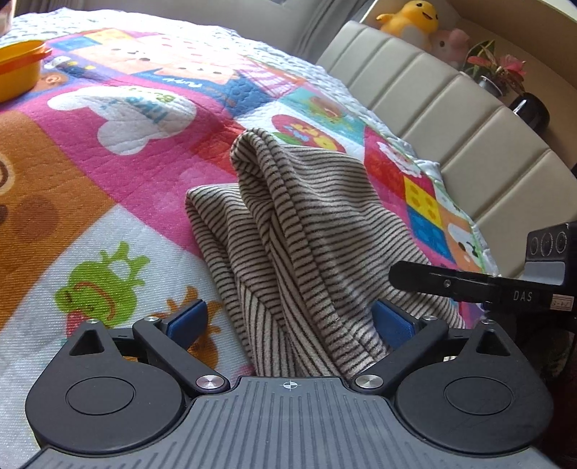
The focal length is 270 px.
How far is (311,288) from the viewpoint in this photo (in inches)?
5.59

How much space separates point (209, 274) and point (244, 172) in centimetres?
6.8

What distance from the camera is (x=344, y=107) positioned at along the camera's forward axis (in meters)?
0.64

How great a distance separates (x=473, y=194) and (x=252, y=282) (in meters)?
0.70

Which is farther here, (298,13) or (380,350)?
(298,13)

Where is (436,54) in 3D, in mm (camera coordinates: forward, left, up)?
(1035, -782, 982)

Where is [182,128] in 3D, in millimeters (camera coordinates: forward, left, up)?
(243, 109, 111)

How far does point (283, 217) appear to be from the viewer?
0.14 metres

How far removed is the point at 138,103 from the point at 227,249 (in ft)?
0.65

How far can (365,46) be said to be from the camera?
0.92 m

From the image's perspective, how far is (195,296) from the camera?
15.4 centimetres

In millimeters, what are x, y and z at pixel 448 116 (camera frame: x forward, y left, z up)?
(659, -481, 372)

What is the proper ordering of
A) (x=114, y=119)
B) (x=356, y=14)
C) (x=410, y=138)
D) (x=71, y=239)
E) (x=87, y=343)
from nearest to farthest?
(x=87, y=343) → (x=71, y=239) → (x=114, y=119) → (x=410, y=138) → (x=356, y=14)

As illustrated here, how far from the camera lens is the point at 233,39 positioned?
2.528ft

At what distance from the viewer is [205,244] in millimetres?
165

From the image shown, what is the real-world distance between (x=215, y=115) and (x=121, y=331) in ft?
0.87

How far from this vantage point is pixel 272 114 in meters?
0.40

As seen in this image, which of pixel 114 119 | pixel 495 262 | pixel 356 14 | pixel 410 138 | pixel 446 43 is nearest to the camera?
pixel 114 119

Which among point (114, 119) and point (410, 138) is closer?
point (114, 119)

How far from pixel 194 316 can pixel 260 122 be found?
30.8 centimetres

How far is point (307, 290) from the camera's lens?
0.14 m

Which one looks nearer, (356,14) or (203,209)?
(203,209)

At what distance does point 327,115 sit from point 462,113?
0.45 meters
